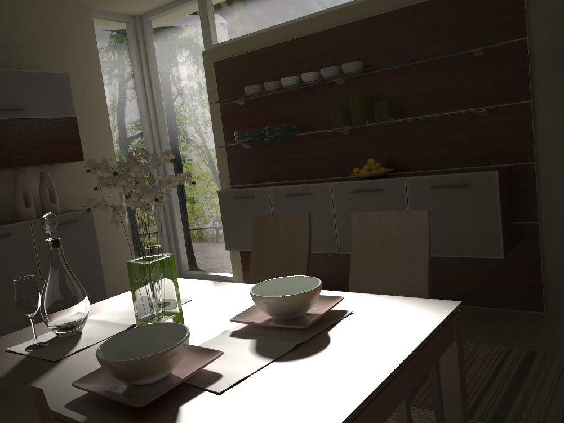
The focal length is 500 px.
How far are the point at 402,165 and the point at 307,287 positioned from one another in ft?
8.01

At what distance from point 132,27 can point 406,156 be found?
11.4 feet

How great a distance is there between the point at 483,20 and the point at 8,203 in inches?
159

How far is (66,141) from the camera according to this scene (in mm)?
4406

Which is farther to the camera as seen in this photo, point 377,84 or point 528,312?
point 377,84

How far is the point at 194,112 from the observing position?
533 cm

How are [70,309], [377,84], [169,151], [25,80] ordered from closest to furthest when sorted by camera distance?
[169,151]
[70,309]
[377,84]
[25,80]

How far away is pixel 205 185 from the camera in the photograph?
543 cm

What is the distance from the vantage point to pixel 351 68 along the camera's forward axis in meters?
3.76

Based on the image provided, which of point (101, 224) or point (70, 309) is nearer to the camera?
point (70, 309)

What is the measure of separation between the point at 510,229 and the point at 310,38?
2190 millimetres

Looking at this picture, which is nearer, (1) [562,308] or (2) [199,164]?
(1) [562,308]

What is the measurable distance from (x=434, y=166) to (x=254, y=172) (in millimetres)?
1746

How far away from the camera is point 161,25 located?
17.7ft

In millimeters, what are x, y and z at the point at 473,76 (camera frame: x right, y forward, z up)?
(1326, 3456, 936)

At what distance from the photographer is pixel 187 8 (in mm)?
5141

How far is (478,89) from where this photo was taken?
136 inches

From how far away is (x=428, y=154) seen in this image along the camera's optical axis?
12.3ft

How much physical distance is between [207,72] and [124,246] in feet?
6.55

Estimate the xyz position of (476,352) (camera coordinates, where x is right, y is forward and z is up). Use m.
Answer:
(1.15, 2.96, -0.84)

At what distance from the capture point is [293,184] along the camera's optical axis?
4.19 meters

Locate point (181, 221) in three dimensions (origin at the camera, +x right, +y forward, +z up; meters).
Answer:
(-1.15, 5.76, -0.12)

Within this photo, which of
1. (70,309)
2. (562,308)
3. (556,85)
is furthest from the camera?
(562,308)
